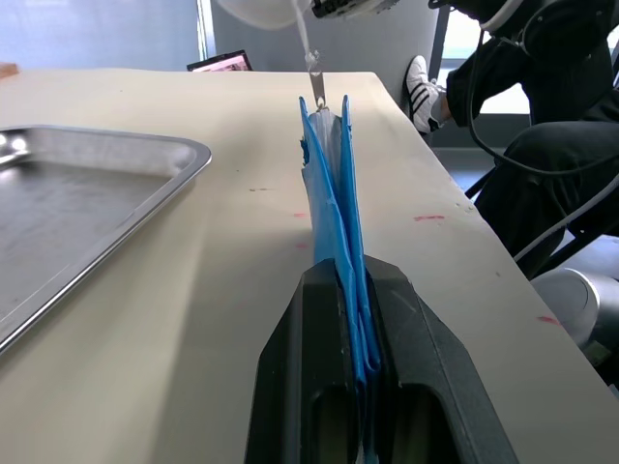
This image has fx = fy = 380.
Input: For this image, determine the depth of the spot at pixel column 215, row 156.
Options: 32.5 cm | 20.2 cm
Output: 32.5 cm
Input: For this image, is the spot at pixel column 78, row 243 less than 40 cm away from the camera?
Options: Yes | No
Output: Yes
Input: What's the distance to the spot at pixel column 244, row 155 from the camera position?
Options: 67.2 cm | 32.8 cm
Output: 32.8 cm
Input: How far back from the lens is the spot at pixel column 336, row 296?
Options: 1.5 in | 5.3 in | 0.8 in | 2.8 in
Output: 2.8 in
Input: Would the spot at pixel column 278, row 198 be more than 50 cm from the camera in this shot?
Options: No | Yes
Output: No
